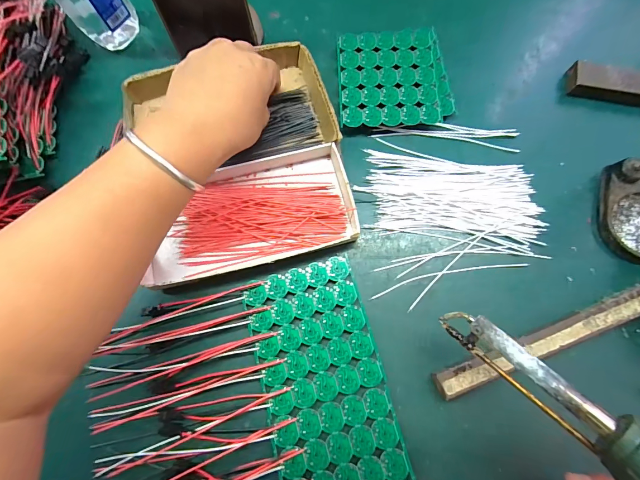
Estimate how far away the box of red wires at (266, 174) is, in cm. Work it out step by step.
Endpoints: (141, 283), (360, 231)
Real span ≈ 20.3 cm
Apparent span = √((360 - 141)² + (283 - 231)²) = 225 px
Focal length ≈ 320 px
Depth = focal length × real span / apparent span = 320 × 20.3 / 225 = 28.9 cm
